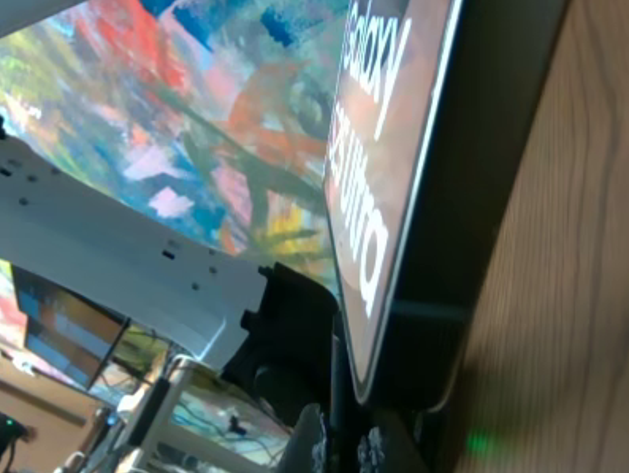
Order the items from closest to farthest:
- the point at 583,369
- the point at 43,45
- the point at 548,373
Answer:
the point at 583,369, the point at 548,373, the point at 43,45

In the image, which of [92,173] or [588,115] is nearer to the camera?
[588,115]

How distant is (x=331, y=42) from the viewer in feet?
2.670

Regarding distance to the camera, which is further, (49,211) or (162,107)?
(162,107)

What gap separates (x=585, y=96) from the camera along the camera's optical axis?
0.450m

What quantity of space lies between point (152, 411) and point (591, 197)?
1279mm

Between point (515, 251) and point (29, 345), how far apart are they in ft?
7.360

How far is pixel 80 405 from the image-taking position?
136.14 inches

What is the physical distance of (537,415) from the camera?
1.014ft

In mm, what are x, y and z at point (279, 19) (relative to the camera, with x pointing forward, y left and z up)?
(815, 53, 338)

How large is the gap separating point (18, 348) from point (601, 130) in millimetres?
3268

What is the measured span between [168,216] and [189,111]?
0.386m

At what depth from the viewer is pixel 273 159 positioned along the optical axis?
1058 mm

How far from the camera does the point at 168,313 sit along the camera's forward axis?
0.320m

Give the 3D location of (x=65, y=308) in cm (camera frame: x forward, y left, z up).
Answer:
(161.0, 77.0, -22.5)

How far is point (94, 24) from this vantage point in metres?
0.943

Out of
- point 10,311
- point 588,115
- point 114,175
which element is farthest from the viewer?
point 10,311

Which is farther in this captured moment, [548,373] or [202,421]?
[202,421]

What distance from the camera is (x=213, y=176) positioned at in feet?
3.813

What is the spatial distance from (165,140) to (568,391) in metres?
0.990

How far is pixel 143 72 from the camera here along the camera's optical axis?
990mm

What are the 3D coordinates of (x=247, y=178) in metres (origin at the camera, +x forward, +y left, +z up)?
(1.129, 0.143, 0.125)

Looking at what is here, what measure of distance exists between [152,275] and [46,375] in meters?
3.398
